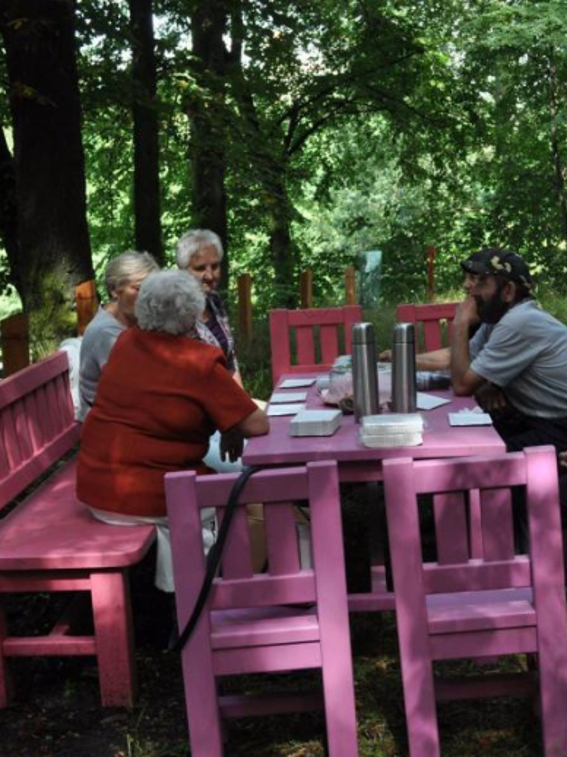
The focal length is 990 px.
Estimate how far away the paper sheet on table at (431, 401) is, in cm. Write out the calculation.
Edge pixels: (416, 399), (450, 400)
True size ≈ 16.1 cm
Size in pixels = √((450 − 416)² + (400 − 399)²) = 34 px
Depth = focal length × true size ÷ size in pixels = 990 × 16.1 ÷ 34 = 468.8 cm
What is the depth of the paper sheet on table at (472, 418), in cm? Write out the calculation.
Edge pixels: (448, 418), (490, 418)
True size ≈ 17.8 cm
Size in pixels = 490 − 448 = 42 px
Depth = focal length × true size ÷ size in pixels = 990 × 17.8 ÷ 42 = 419.6 cm
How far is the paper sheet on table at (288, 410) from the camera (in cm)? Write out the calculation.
Edge pixels: (266, 409), (305, 408)
True size ≈ 17.7 cm
Size in pixels = √((305 − 266)² + (409 − 408)²) = 39 px
Depth = focal length × true size ÷ size in pixels = 990 × 17.7 ÷ 39 = 449.3 cm
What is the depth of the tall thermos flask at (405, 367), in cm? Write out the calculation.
Edge pixels: (404, 322), (403, 413)
True size ≈ 37.3 cm
Size in pixels = √((404 − 403)² + (413 − 322)²) = 91 px
Depth = focal length × true size ÷ size in pixels = 990 × 37.3 ÷ 91 = 405.8 cm
